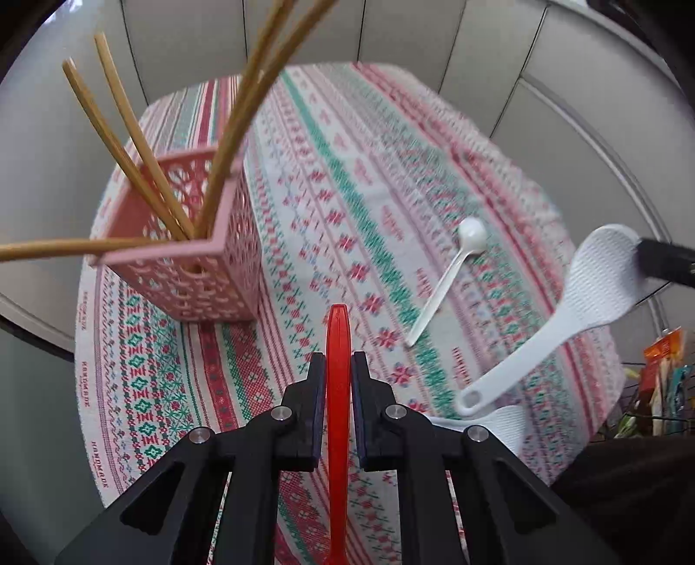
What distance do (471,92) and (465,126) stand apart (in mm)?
705

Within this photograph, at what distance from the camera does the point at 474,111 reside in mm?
774

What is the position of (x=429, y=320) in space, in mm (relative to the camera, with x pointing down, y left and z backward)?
(22, -71, -202)

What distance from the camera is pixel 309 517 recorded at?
132 millimetres

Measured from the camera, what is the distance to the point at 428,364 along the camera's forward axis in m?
0.188

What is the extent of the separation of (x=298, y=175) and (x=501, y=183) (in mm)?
262

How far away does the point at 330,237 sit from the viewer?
226mm

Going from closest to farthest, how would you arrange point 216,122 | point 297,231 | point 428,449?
point 428,449 < point 297,231 < point 216,122

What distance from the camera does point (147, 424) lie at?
14.4 centimetres

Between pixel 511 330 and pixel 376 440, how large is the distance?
197 millimetres

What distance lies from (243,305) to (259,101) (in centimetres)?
12.0

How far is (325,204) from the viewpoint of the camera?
240mm

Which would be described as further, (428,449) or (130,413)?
(130,413)

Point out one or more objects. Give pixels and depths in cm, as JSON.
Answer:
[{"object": "red utensil", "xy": [338, 391], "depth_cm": 10.5}, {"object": "pink basket", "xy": [208, 270], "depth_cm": 11.6}]

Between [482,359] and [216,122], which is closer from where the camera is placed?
[482,359]

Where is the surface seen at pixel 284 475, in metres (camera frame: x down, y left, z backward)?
(0.120, 0.037, -0.145)

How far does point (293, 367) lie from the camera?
0.179 metres

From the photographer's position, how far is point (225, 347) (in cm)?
17.9
